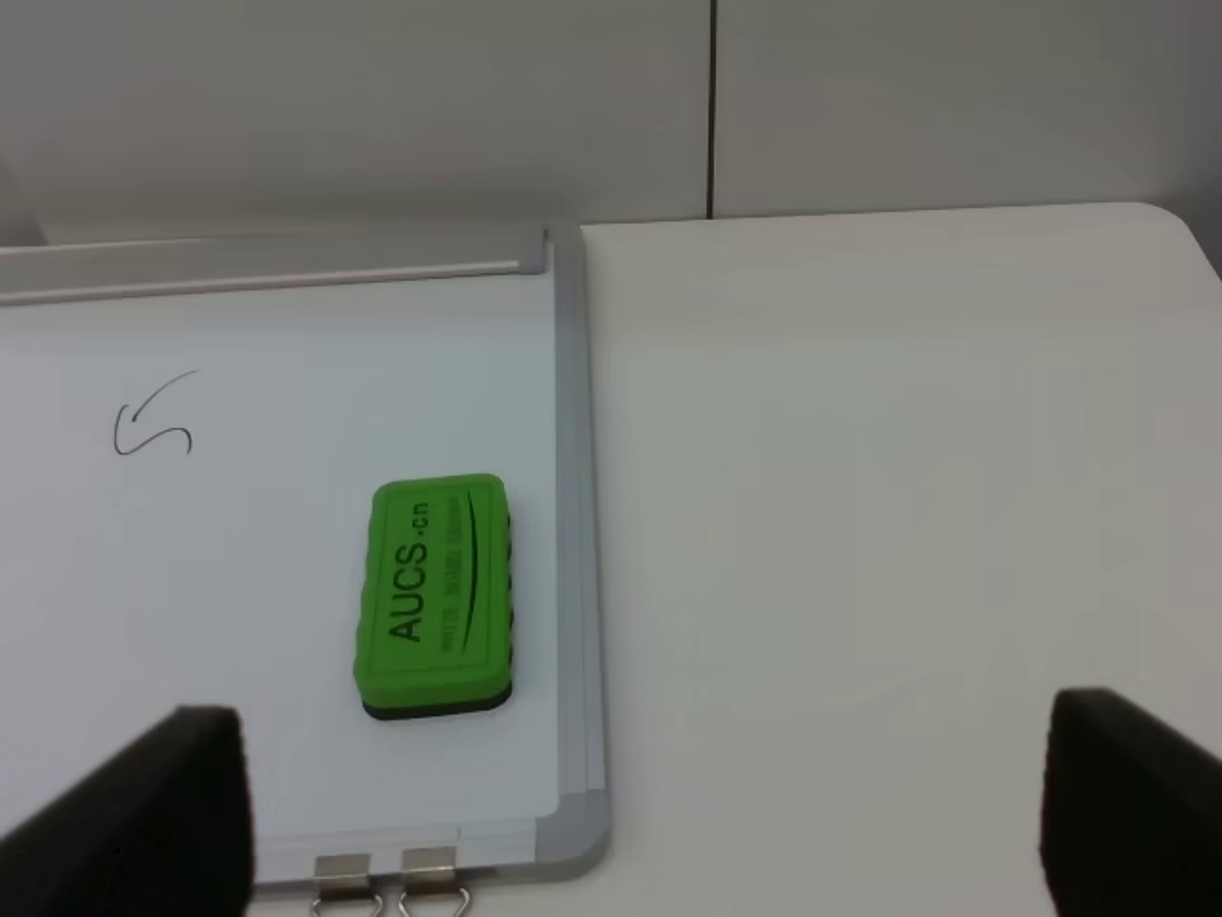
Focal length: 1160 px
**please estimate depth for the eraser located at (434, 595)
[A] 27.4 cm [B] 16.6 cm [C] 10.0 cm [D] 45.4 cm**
D

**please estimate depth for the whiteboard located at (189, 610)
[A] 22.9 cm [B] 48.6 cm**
B

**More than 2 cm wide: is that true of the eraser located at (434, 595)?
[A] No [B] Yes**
B

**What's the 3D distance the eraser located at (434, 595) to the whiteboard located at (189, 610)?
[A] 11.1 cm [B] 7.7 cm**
A

